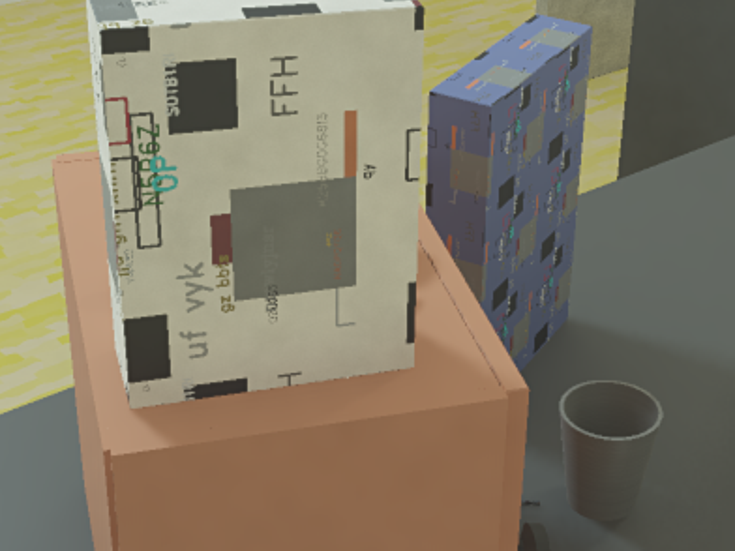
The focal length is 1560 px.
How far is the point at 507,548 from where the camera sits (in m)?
0.911

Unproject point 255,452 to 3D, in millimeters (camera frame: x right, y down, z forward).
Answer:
(-58, 92, 823)

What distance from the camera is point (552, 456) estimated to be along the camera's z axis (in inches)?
49.64

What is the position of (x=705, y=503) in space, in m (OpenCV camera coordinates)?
(0.264, 0.179, 1.209)

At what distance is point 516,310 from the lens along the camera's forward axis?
4.313ft

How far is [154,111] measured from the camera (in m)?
0.756

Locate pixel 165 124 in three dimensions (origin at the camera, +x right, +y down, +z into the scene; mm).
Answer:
(-96, -72, 760)

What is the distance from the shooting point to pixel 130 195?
77.4 cm

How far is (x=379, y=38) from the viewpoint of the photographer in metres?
0.766

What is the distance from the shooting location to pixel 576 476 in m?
1.177

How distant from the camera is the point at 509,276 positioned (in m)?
1.278

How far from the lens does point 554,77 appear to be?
1248 mm
